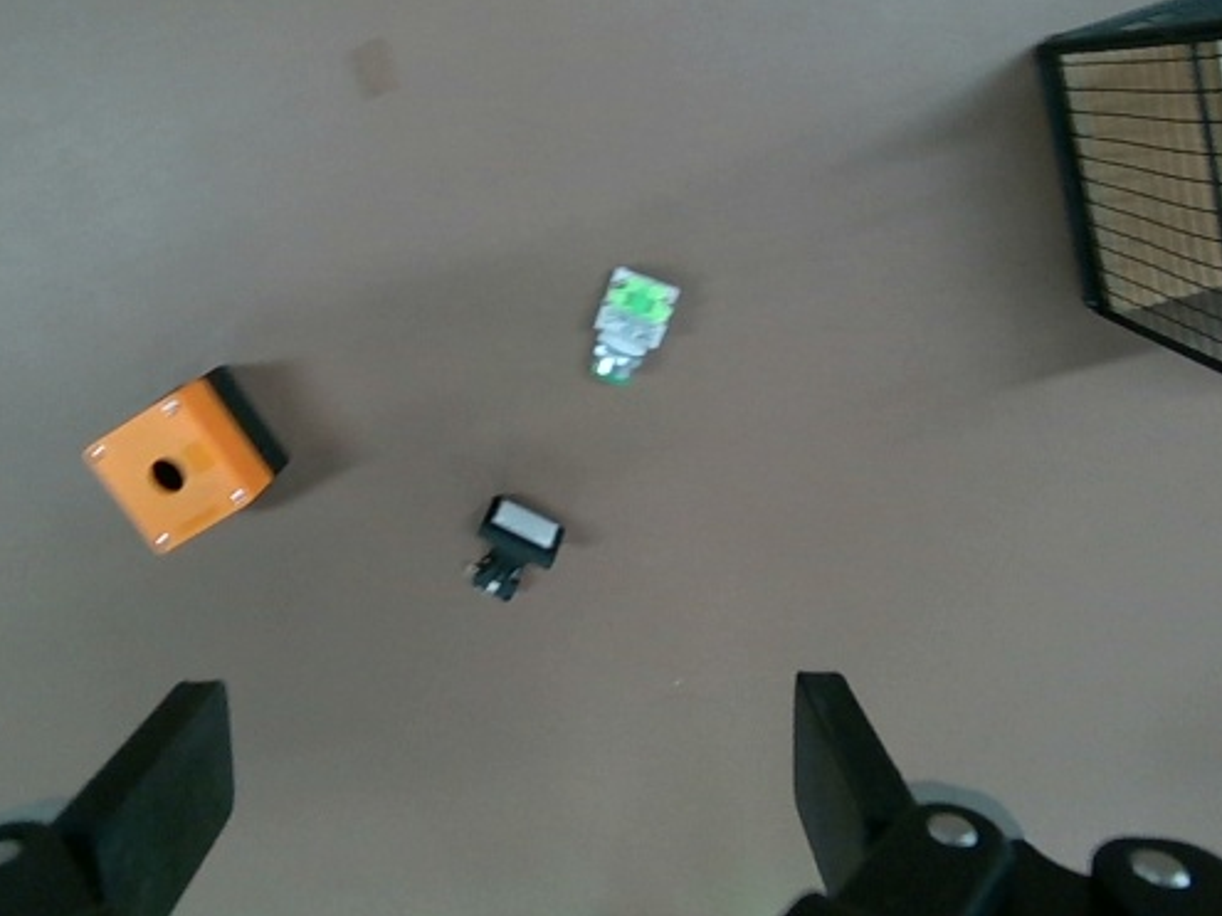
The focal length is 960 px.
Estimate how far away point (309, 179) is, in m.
0.57
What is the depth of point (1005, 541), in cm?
59.4
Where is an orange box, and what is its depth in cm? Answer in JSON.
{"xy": [178, 460], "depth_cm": 54.9}
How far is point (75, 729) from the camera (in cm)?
68.0
